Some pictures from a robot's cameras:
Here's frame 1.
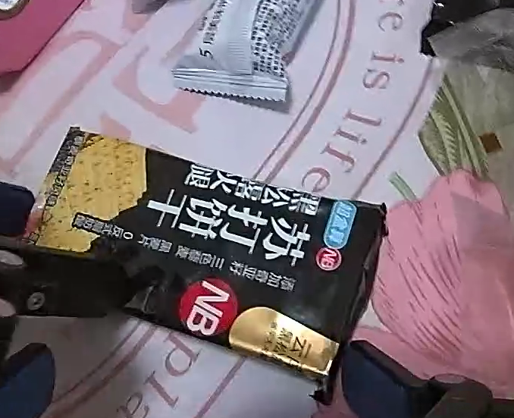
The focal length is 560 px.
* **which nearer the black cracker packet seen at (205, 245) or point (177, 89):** black cracker packet seen at (205, 245)
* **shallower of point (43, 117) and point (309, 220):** point (309, 220)
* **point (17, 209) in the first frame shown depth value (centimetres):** 18.8
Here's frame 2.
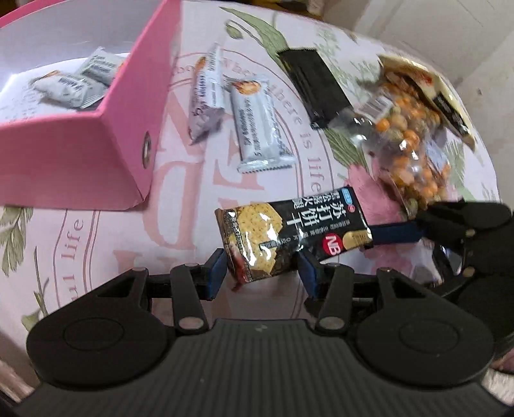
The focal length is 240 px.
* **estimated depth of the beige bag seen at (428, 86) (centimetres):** 22.7
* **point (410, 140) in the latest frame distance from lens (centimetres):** 20.2
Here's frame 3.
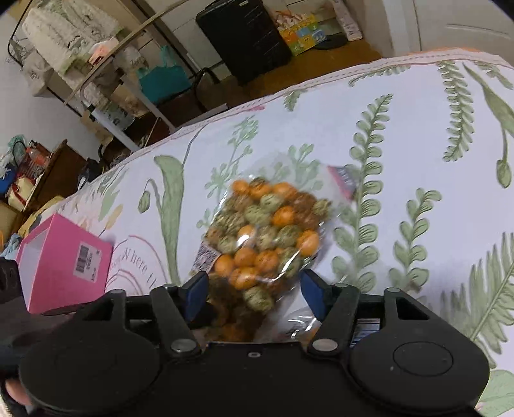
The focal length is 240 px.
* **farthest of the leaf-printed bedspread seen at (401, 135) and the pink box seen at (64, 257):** pink box
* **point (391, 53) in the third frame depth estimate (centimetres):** 77.5
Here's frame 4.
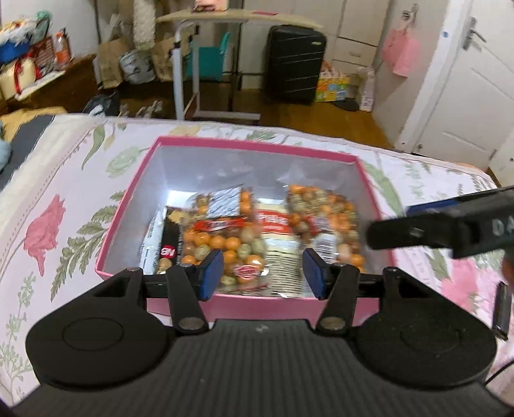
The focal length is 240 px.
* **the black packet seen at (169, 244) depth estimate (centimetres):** 27.2
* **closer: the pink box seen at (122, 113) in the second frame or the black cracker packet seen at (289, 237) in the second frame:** pink box
